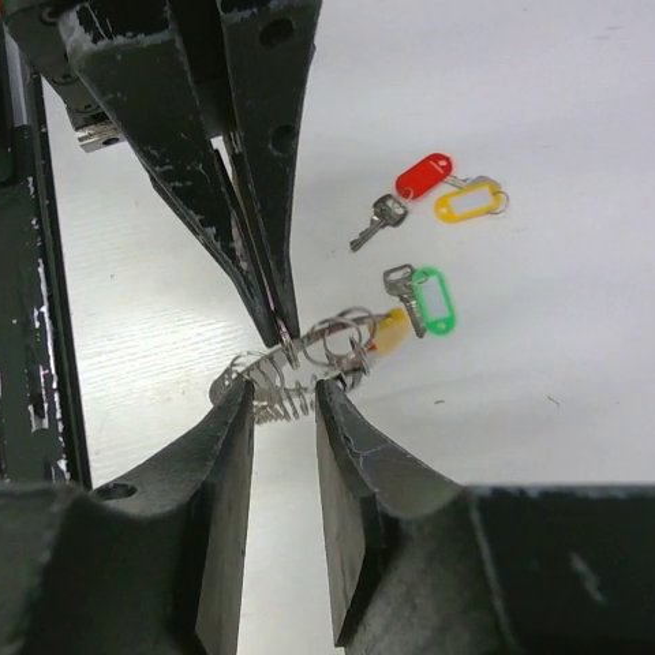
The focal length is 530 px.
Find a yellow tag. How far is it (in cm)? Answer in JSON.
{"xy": [475, 201], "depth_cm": 38.2}
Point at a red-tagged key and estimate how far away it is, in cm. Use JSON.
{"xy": [426, 173], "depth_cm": 38.8}
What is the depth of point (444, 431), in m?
0.344
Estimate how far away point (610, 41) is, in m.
0.416
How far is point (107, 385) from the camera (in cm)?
36.0
